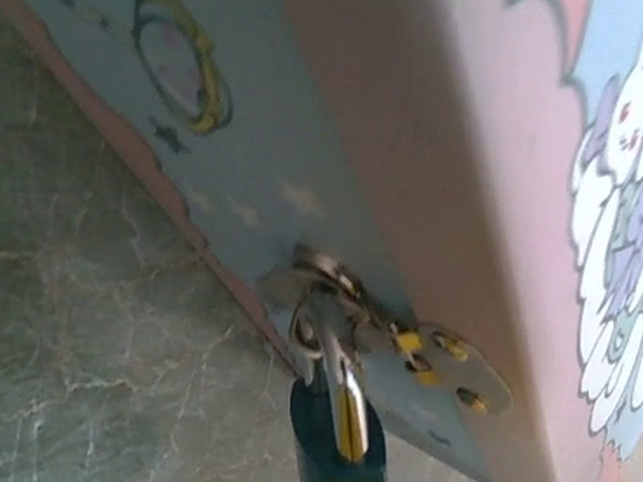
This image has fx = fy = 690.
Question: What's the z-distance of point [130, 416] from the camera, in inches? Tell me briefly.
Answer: About 5.2 in from the camera.

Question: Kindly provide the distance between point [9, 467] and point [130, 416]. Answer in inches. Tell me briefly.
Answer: I'd say 0.9 in.

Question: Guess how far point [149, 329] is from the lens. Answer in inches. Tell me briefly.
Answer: Roughly 5.1 in.

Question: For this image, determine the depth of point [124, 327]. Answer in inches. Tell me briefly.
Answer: 4.9 in, roughly.

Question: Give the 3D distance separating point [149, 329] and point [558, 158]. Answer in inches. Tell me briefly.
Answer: Looks like 3.6 in.

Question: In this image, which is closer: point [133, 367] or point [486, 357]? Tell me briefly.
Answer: The nearer one is point [486, 357].

